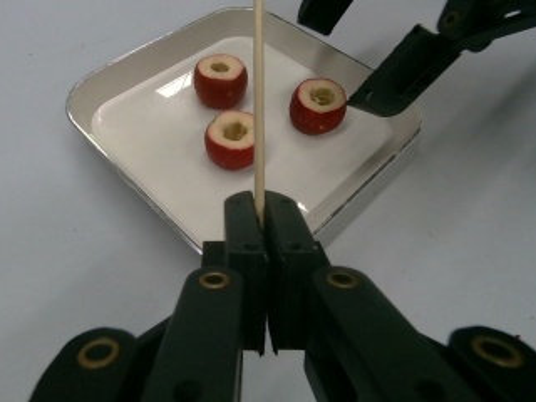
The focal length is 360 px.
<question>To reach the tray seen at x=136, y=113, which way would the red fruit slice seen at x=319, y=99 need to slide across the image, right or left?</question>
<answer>left</answer>
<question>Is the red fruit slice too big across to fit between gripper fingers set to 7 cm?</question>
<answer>nope</answer>
